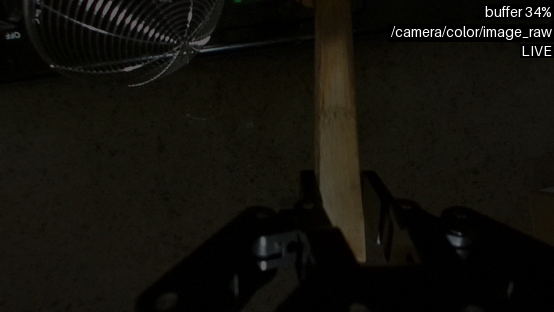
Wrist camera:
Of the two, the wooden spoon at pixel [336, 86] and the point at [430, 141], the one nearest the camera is the wooden spoon at pixel [336, 86].
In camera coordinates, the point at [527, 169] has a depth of 50.1 cm.
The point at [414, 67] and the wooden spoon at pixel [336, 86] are 35.3 cm apart.
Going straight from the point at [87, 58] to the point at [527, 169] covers 61.8 cm.
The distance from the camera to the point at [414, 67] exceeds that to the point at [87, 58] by 16.4 cm.
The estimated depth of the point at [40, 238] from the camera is 39.9 cm.
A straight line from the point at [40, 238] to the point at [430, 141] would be 54.6 cm long.
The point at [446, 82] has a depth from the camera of 48.0 cm.
